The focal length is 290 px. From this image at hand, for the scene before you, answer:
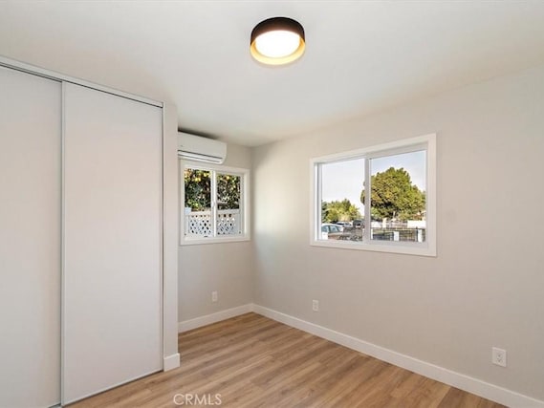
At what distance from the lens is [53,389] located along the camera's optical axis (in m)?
1.97

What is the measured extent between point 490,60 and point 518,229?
1172 mm

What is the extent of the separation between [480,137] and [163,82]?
8.10 feet

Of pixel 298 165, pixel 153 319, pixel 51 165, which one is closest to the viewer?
pixel 51 165

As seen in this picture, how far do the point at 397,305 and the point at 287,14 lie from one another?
2.52 meters

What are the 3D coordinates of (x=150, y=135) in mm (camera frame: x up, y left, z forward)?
(600, 1062, 2477)

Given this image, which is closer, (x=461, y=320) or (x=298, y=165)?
(x=461, y=320)

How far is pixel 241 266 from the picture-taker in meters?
4.06

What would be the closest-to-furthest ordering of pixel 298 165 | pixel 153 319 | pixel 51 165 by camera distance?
pixel 51 165
pixel 153 319
pixel 298 165

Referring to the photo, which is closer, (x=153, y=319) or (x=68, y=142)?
(x=68, y=142)

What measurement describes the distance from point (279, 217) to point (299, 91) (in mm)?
1836

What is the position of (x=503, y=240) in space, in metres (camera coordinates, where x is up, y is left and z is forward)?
(-0.26, -1.67, 2.18)

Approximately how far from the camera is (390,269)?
2.79 meters

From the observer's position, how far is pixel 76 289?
2.06 meters

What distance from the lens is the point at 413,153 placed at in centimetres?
274

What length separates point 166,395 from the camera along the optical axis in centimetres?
217

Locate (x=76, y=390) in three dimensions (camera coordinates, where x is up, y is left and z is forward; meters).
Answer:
(-1.35, 1.42, 2.04)

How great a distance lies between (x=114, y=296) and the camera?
2237 millimetres

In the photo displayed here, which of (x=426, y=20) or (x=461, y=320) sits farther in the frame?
(x=461, y=320)

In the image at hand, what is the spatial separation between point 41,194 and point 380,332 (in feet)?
10.1

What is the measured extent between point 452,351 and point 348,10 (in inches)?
101

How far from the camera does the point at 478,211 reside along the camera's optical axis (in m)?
2.29

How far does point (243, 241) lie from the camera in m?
4.10
